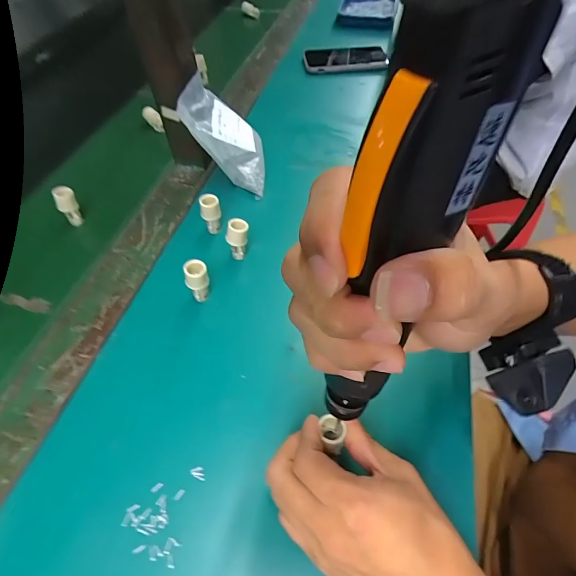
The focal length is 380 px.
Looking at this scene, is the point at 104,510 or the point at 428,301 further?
the point at 104,510

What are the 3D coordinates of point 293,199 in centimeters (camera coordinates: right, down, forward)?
(0.7, -10.7, 45.9)

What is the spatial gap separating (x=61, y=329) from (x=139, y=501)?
168 millimetres

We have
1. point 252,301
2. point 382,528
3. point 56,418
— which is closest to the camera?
point 382,528

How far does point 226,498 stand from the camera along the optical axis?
0.26 m

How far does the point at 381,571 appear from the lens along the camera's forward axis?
193 mm

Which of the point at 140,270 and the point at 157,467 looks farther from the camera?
the point at 140,270

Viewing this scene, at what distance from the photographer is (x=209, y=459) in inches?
10.74

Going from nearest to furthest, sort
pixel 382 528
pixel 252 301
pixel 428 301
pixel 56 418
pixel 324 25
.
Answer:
pixel 428 301, pixel 382 528, pixel 56 418, pixel 252 301, pixel 324 25

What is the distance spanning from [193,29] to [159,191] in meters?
0.75

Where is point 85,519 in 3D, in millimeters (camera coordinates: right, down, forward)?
(-133, 152, 248)

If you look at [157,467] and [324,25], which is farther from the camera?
[324,25]

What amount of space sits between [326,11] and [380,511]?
946 millimetres

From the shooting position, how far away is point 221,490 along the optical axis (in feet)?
0.86

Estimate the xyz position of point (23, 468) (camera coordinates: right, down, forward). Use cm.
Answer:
(-18.7, 12.8, 26.7)

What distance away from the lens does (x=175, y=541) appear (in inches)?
9.57

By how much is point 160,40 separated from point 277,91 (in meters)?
0.27

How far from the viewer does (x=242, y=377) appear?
12.20 inches

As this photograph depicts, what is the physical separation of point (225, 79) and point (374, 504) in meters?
1.17

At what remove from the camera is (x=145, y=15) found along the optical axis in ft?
1.11

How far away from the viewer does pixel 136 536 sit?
24.4 centimetres

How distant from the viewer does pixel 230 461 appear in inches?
10.80

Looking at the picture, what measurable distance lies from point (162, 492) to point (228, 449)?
0.168ft
